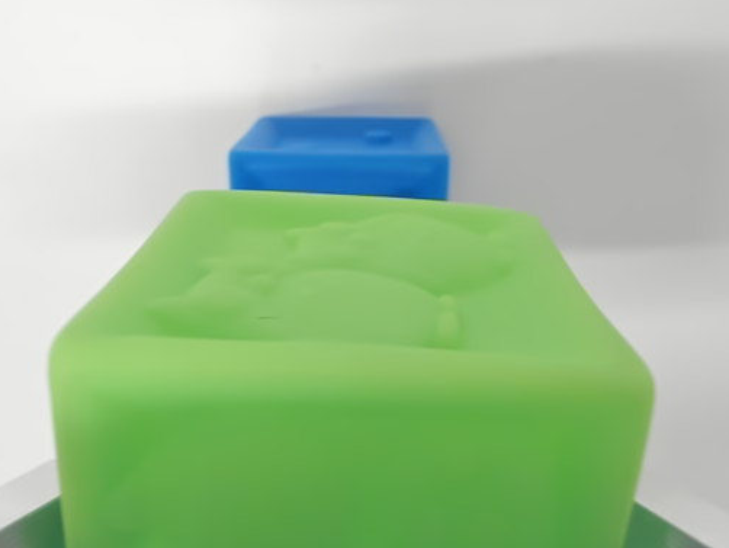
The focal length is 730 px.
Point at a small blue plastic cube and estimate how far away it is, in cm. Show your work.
Position in the image: (397, 157)
Opposite edges: (230, 155), (447, 158)
Apparent size = √((447 - 230)² + (158 - 155)²) = 217 px
Actual size ≈ 5.1 cm
Distance from the camera = focal length · actual size / apparent size = 730 · 5.1 / 217 = 17.2 cm
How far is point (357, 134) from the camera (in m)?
0.211
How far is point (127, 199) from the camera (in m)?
0.233
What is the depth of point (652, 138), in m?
0.227
